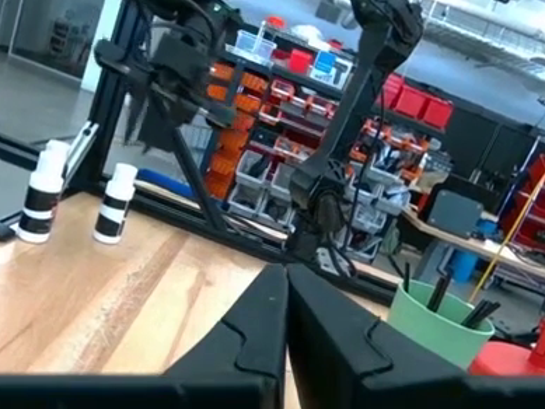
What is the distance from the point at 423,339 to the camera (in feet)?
1.280

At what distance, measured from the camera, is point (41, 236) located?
48.2 centimetres

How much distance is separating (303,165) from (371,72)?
0.163 m

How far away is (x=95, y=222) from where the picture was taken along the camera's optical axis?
23.38 inches

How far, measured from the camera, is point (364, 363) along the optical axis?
6.2 cm

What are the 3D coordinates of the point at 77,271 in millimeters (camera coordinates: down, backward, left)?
(70, -463, 205)

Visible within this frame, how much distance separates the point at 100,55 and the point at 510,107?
483.8cm

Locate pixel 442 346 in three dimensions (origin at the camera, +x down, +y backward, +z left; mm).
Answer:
(117, -385, -139)

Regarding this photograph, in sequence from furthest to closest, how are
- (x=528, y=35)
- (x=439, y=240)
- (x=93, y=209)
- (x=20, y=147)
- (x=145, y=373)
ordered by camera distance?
(x=528, y=35) → (x=439, y=240) → (x=20, y=147) → (x=93, y=209) → (x=145, y=373)

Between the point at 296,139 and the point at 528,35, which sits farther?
the point at 528,35

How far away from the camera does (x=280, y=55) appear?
248.1cm

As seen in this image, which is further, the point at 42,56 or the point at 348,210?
the point at 42,56

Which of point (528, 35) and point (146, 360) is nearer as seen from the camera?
point (146, 360)

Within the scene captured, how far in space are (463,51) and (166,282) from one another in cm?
480.5

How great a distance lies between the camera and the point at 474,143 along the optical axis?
4518 millimetres

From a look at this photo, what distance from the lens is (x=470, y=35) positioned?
14.659 ft

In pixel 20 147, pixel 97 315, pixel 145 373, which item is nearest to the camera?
pixel 145 373

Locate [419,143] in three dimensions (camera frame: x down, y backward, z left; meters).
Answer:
(-0.288, -2.203, -0.688)

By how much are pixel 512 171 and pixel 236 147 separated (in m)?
3.172

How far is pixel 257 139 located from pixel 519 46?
3.280 metres

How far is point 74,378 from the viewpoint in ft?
0.112

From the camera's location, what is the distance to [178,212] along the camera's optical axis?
27.84 inches

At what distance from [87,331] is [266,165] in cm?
208.5
